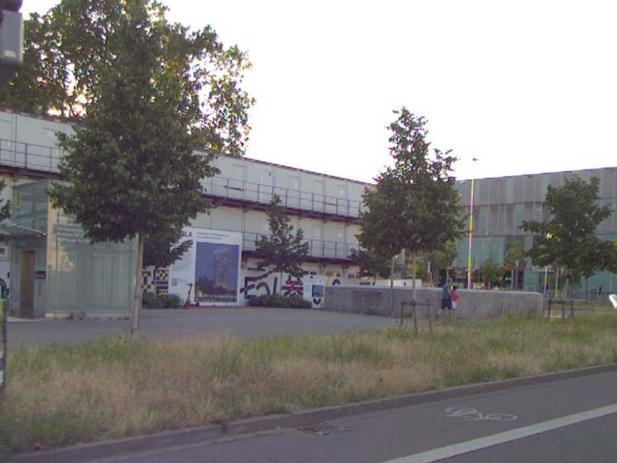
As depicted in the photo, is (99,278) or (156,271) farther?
(156,271)

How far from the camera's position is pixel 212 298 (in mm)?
36559

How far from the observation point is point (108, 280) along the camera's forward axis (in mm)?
21791

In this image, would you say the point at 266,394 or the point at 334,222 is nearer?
the point at 266,394

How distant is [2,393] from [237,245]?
31240 millimetres

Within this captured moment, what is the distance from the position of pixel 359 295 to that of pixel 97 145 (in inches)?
869

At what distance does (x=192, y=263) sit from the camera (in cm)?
3561

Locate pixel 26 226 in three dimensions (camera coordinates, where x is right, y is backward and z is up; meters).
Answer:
(-9.19, -21.31, 0.20)

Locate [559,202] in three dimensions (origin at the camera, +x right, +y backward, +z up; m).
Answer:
(8.62, -25.53, 0.89)

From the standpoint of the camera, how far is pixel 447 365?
11.8 m

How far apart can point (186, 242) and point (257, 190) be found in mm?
10275

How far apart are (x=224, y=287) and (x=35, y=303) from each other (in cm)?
1702

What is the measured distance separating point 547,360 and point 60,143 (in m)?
9.92

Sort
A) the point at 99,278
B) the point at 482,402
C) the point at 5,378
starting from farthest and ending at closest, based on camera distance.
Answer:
the point at 99,278 → the point at 482,402 → the point at 5,378

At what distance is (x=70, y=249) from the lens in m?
20.9

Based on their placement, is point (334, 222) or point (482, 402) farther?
point (334, 222)

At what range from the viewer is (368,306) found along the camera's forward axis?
32.3m

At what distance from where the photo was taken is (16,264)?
71.4 ft

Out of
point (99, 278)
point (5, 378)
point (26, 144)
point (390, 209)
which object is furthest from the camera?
point (26, 144)

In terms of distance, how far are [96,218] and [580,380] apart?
8781mm

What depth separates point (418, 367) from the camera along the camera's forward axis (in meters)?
11.6

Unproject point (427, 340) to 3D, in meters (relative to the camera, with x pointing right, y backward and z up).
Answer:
(2.68, -15.97, -2.40)

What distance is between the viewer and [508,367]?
11.9 meters
